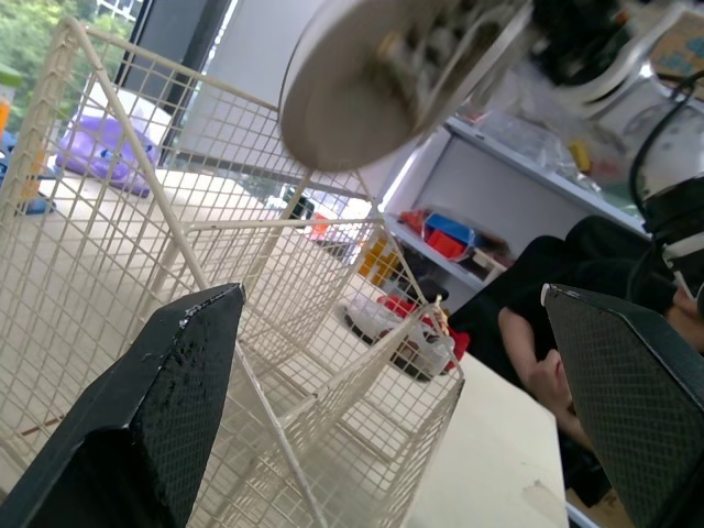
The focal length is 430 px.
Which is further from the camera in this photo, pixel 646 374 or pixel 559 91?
pixel 559 91

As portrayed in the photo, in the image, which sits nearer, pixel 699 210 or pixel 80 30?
pixel 80 30

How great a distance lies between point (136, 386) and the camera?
60mm

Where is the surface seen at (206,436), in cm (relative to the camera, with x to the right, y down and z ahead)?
(-2.6, 3.1, 7.8)

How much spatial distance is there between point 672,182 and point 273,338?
35.0cm

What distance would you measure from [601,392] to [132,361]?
81 mm

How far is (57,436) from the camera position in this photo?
5.6 centimetres

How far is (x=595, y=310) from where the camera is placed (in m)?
0.082

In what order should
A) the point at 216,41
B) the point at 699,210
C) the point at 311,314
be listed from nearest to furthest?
1. the point at 699,210
2. the point at 311,314
3. the point at 216,41

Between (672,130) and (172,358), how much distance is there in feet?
1.160

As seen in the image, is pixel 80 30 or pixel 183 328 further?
pixel 80 30

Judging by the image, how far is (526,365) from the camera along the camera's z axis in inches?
37.25

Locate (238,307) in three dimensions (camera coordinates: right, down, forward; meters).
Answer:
(-0.027, 0.010, 0.102)

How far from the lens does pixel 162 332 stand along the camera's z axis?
2.75 inches

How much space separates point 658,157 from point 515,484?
0.359m

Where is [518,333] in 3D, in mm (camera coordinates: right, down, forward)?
(385, 162, 988)

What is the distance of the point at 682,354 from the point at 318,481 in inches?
12.41

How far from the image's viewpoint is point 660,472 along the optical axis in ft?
0.208

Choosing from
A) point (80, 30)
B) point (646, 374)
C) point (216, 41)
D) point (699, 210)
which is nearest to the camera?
point (646, 374)

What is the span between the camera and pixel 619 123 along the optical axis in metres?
0.307

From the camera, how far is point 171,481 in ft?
0.211

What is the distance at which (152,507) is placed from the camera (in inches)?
2.39

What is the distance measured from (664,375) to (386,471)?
354 mm
